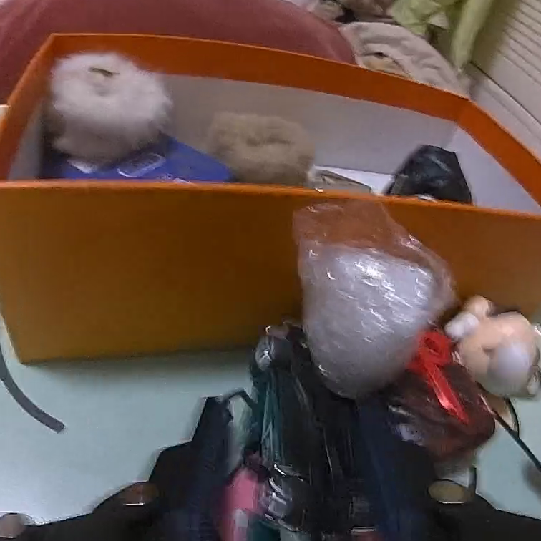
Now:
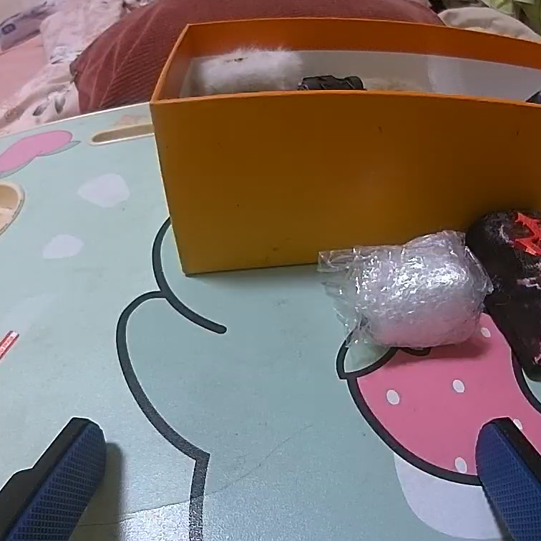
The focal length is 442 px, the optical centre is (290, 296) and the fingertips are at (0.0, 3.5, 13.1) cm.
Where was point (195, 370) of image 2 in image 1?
[32, 473]
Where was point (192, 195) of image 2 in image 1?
[18, 286]
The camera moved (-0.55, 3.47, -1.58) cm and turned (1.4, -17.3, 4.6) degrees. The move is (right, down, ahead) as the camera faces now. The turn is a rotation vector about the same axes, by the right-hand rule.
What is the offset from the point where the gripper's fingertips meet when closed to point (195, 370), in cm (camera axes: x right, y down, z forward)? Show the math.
In image 1: (32, 473)
Lens distortion: too large to triangulate
Depth ~ 13.3 cm
Right of the camera ~ -3.0 cm
Down from the camera ~ 2.3 cm
Offset = (right, down, depth) - fingertips = (-3.0, 2.3, 13.3) - (0.0, 3.5, 13.1) = (-3.0, -1.2, 0.2) cm
Between the fingers? maybe
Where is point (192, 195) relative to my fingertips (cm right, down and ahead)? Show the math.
In image 1: (18, 286)
Lens distortion: noticeable, but triangulation still works here
Corrected for the turn = (18, 286) rotated by (-1.4, 17.3, -4.6) degrees = (178, 312)
Shift in y = 312 - 195 = 117 px
Pixels from centre = 312 - 296 = 16 px
Depth = (focal length * move down - pixels from centre * move ahead) / shift = (442 * 3.47 - 16 * (-1.58)) / 117 = (1533.74 - (-25.28)) / 117 = 1559.02 / 117 = 13.3 cm
Right of the camera ~ -3.1 cm
Down from the camera ~ -3.1 cm
Offset = (right, down, depth) - fingertips = (-3.1, -3.1, 13.3) - (0.0, 3.5, 13.1) = (-3.1, -6.6, 0.2) cm
Between the fingers? no
